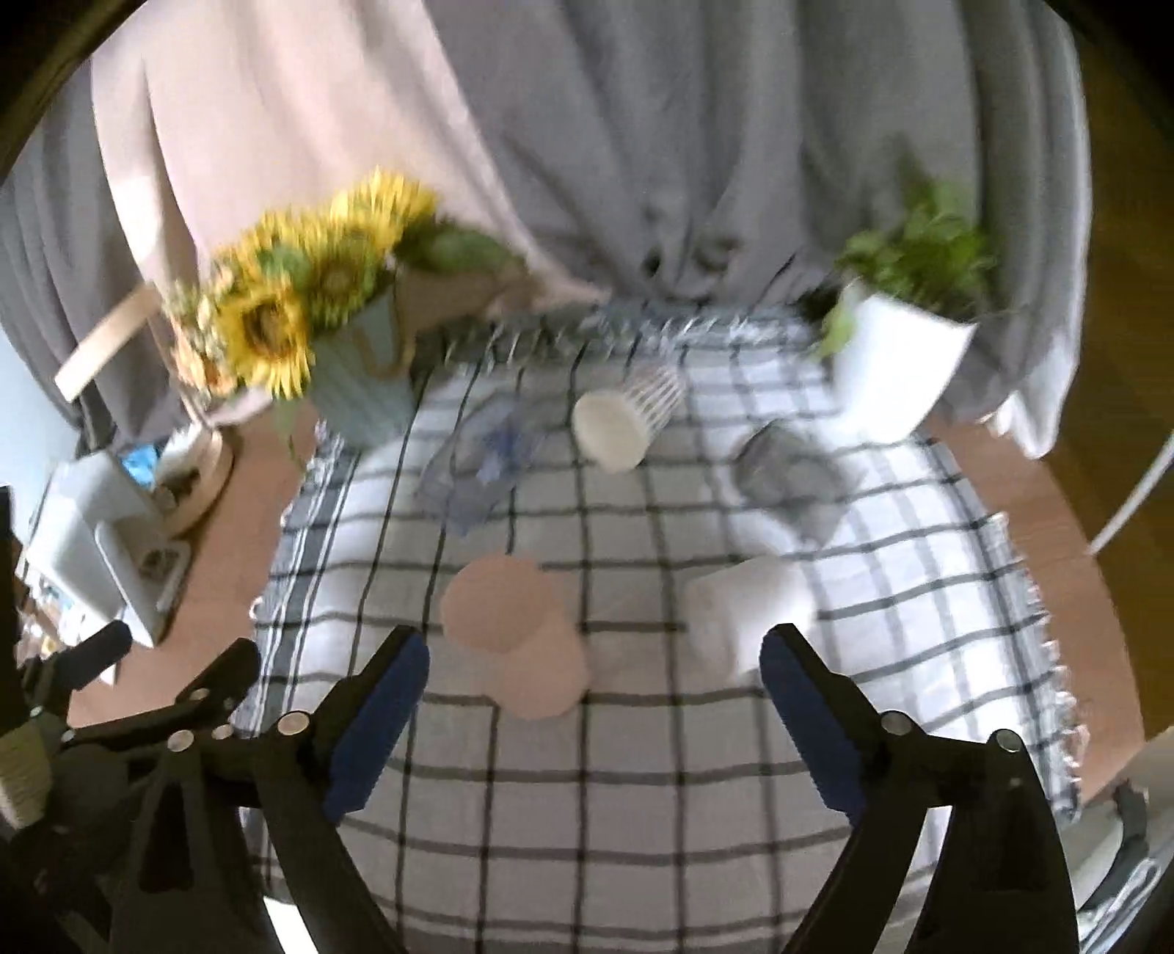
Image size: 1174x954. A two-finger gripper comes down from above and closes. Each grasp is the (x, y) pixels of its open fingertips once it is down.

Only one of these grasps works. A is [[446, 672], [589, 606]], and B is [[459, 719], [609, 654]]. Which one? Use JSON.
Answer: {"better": "A", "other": "slips"}

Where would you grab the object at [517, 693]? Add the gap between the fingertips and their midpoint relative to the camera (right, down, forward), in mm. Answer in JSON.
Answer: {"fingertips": [[451, 671], [575, 595]], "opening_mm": 80, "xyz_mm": [-43, 70, 233]}

